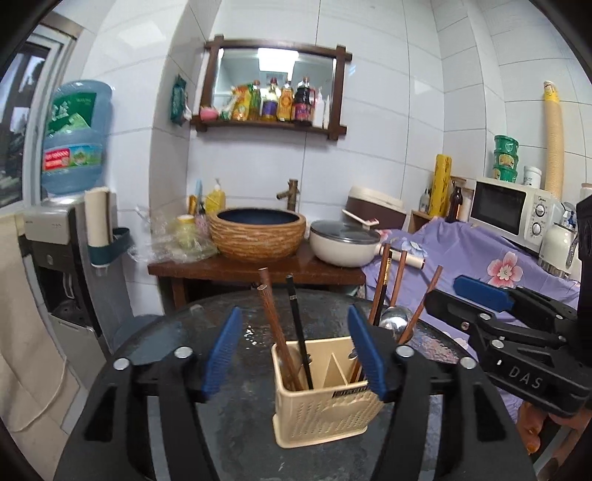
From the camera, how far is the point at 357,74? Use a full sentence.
The distance from the camera to the point at 357,74 is 94.4 centimetres.
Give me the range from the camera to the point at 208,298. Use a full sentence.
From where the picture was taken, the point at 208,298 is about 55.7 centimetres away.
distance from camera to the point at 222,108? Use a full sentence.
Along the camera's viewing axis, the point at 222,108 is 87.6 centimetres out.
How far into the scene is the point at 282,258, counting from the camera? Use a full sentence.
The estimated depth of the point at 282,258 from the camera is 84.9 centimetres.
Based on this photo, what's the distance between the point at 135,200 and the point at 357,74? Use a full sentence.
The vector from the point at 135,200 to the point at 357,74 has a length of 124.5 centimetres.
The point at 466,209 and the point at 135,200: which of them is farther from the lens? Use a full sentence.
Between the point at 466,209 and the point at 135,200, the one lying at greater depth is the point at 466,209.
